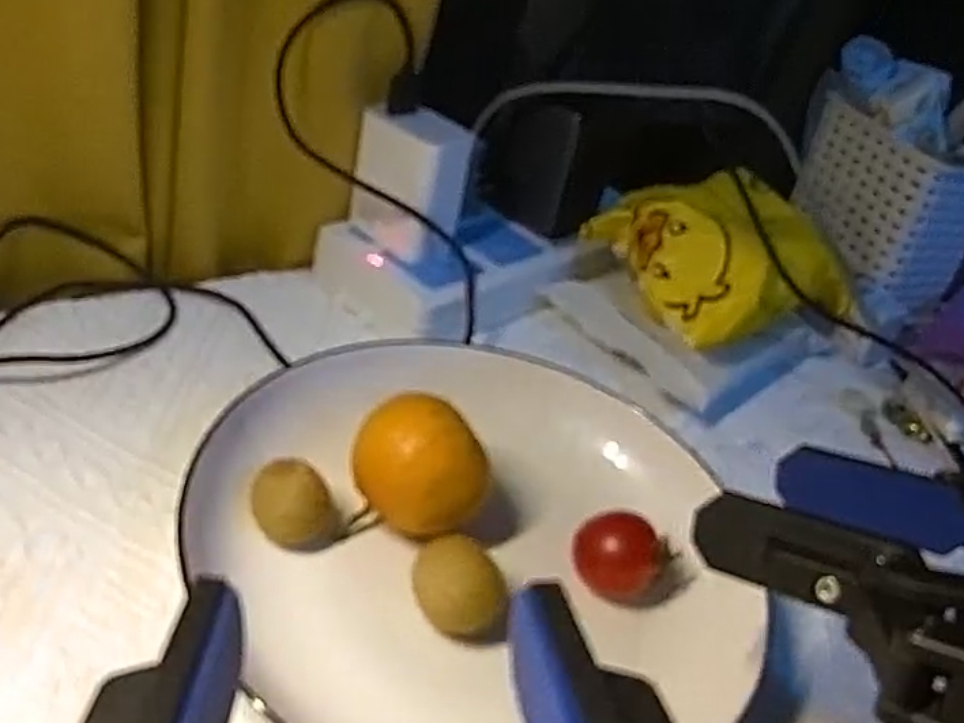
the tomato seen at [621, 554], width
Answer in centimetres. -> 2.6 cm
the tan round fruit seen at [462, 591], width
Answer in centimetres. -> 2.3 cm
Quick one: depth of the tomato seen at [621, 554]? Answer in centimetres. -> 23.8 cm
Depth estimate for the white plate seen at [349, 671], please. Answer in centimetres. -> 21.9 cm
